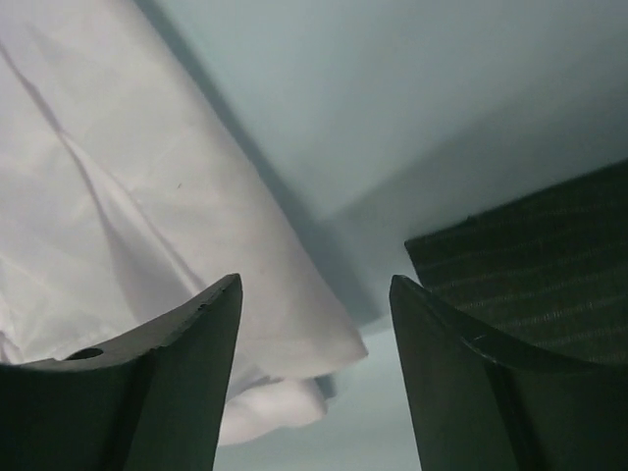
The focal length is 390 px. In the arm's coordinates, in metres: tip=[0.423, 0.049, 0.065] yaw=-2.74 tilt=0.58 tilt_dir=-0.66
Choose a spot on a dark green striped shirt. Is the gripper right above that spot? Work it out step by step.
Dark green striped shirt: at (530, 265)
Spot straight below the gripper: (345, 237)
Error right in the image ≈ 0.080 m
Error up in the image ≈ 0.004 m
Image right, in the arm's axes = (cos(yaw), sin(yaw)) = (cos(-2.74), sin(-2.74)) = (-0.920, -0.391)
Image up, in the arm's axes = (-sin(yaw), cos(yaw)) = (0.391, -0.920)
Move = error right × image right + error up × image up = 0.080 × (-0.920, -0.391) + 0.004 × (0.391, -0.920) = (-0.072, -0.035) m
Target = tip + move = (0.423, 0.049) + (-0.072, -0.035) = (0.351, 0.014) m
Length of the move = √((-0.072)² + (-0.035)²) = 0.080 m
Lined up (within 0.02 m)? 0.080 ≥ 0.02, so no
